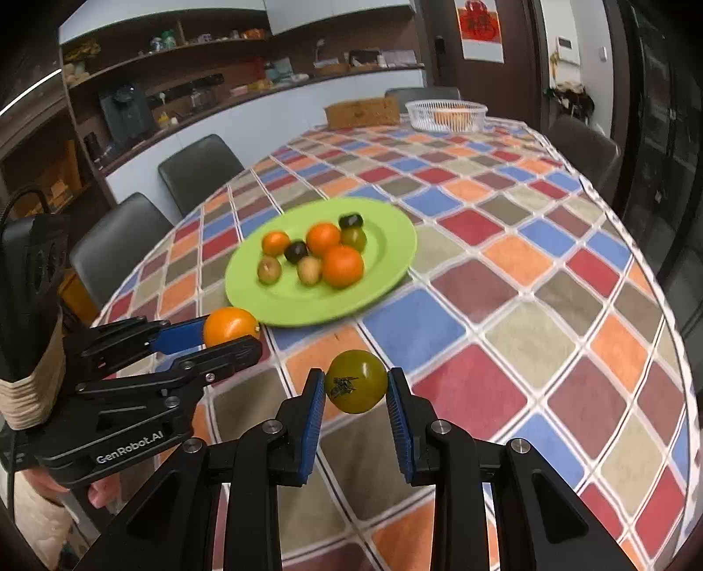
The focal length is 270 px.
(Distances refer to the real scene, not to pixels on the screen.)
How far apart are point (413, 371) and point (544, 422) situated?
0.110 m

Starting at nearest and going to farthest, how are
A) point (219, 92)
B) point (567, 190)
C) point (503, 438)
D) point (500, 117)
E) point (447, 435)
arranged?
point (447, 435) → point (503, 438) → point (567, 190) → point (219, 92) → point (500, 117)

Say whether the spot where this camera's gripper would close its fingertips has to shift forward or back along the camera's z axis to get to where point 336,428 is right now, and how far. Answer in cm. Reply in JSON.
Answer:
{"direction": "forward", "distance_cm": 4.7}

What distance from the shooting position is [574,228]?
0.278 meters

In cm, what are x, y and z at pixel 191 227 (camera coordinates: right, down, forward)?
(-34.8, -16.0, 48.3)

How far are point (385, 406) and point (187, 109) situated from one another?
6.223ft

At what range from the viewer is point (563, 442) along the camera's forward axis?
5.12 inches

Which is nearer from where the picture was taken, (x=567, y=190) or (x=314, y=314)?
(x=314, y=314)

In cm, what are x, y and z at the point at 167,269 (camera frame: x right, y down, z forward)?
(-32.7, -5.8, 38.6)

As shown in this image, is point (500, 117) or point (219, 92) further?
point (500, 117)

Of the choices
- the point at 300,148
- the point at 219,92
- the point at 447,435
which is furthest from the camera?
the point at 219,92

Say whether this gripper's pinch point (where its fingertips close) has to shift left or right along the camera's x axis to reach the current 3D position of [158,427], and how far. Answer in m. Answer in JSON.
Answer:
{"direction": "left", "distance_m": 0.075}

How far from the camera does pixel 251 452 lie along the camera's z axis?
0.065 meters

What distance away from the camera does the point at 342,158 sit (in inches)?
22.19

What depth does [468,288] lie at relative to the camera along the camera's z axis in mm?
240

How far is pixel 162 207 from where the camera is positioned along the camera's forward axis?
851 millimetres

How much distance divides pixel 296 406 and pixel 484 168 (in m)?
0.522

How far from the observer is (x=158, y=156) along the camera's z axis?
2.528 feet

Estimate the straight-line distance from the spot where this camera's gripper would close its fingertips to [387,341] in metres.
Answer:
0.092

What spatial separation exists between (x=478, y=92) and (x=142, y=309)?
2483 mm

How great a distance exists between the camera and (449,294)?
239 mm

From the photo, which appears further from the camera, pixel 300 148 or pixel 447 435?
pixel 300 148

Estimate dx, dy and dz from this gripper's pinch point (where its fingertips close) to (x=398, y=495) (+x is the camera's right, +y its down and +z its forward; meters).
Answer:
(0.026, 0.084, 0.008)

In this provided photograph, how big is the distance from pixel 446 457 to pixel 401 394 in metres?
0.035

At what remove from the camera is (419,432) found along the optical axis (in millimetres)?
78

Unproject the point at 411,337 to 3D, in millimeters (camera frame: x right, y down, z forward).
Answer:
(45, 29, 216)

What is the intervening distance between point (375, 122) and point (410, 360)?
0.881 m
